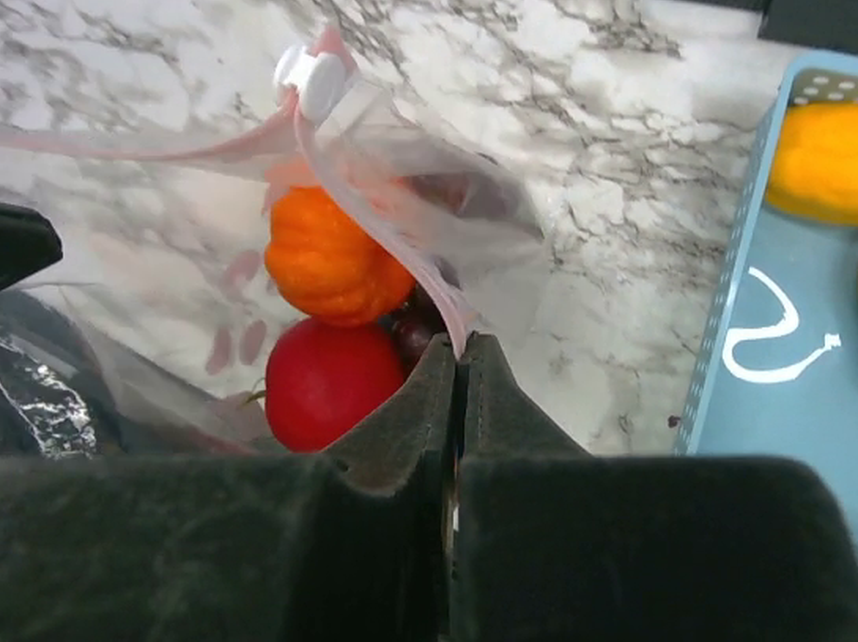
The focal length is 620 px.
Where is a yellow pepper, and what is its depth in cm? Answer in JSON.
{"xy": [839, 169], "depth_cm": 35.8}
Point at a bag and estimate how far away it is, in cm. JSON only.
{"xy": [164, 232], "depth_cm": 48.7}
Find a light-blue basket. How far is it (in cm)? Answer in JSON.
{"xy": [794, 391], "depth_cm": 41.5}
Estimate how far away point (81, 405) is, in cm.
47.2
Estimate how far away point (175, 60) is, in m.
0.49
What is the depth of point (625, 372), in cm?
43.3
